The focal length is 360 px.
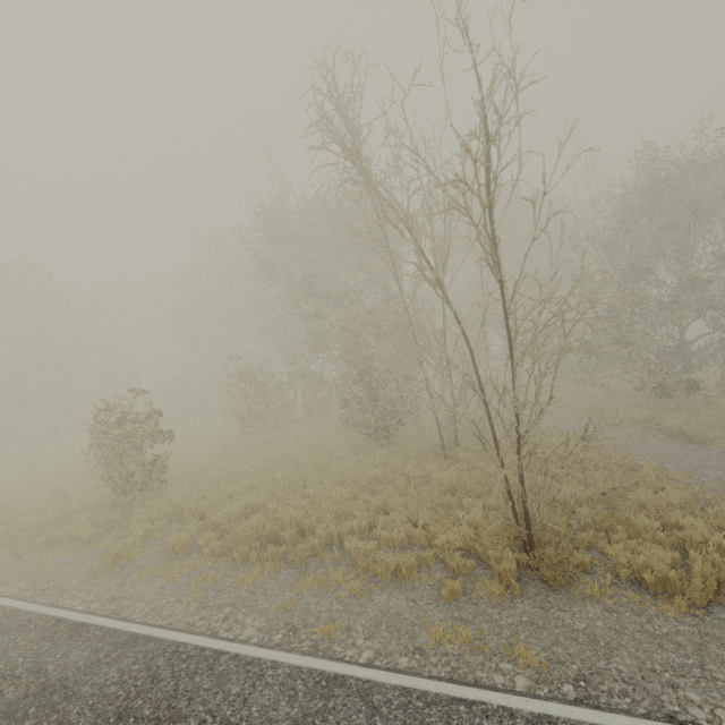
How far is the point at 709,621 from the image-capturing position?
503 cm

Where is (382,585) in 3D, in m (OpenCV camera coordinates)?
(0.36, 4.04, 6.58)

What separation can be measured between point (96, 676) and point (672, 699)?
23.5 feet

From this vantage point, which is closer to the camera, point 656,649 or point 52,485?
point 656,649

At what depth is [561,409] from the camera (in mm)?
20281

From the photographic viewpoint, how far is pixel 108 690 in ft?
15.5

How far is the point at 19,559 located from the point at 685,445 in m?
20.2

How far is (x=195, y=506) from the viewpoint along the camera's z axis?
1087 cm

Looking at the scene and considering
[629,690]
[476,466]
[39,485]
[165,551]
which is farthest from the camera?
[39,485]

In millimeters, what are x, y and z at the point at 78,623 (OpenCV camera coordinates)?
(-4847, 4460, 6191)

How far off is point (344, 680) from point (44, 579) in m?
7.72

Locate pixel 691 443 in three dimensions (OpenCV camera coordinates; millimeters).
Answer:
(11468, 2823, 12633)

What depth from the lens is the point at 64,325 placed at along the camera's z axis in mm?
30453

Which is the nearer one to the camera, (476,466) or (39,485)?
(476,466)

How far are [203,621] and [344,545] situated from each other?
2.85 meters

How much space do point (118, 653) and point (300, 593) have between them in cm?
279

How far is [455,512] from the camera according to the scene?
8.09 meters

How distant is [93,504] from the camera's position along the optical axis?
1208 centimetres

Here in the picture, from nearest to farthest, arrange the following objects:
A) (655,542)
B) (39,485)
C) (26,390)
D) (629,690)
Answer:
(629,690) < (655,542) < (39,485) < (26,390)

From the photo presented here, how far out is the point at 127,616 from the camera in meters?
6.42

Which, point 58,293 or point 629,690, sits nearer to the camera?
point 629,690

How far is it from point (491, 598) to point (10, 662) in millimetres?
7401

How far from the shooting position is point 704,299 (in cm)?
1507
